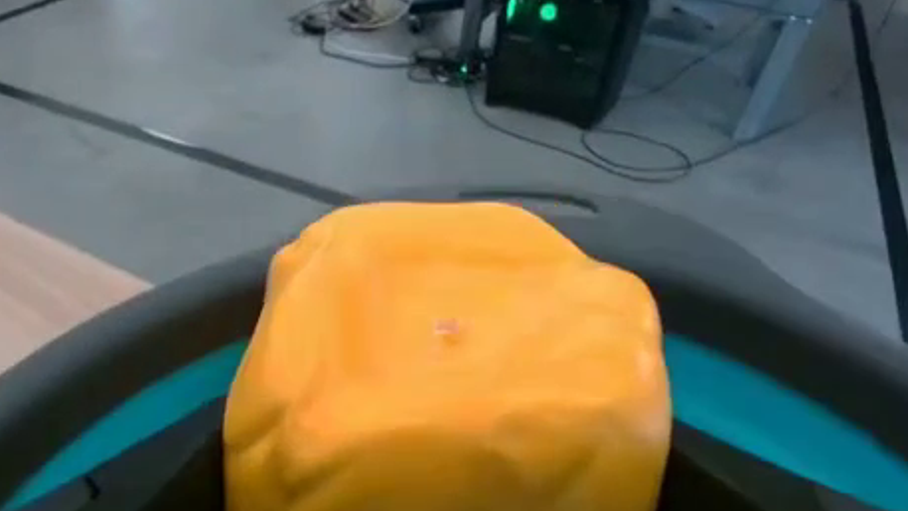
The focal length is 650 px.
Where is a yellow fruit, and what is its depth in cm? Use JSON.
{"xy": [446, 420], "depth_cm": 7.2}
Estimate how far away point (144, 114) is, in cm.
226.1
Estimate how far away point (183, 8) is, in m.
3.029
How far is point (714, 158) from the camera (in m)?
2.267
